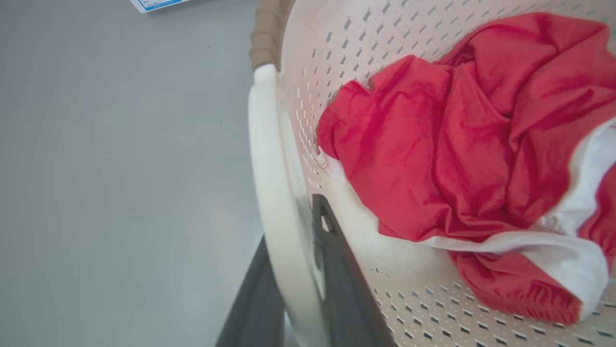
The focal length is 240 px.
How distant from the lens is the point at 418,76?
178 mm

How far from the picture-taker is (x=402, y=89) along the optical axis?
18.2 cm

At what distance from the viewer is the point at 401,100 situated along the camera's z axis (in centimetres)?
18.2

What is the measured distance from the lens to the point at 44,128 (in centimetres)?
28.8
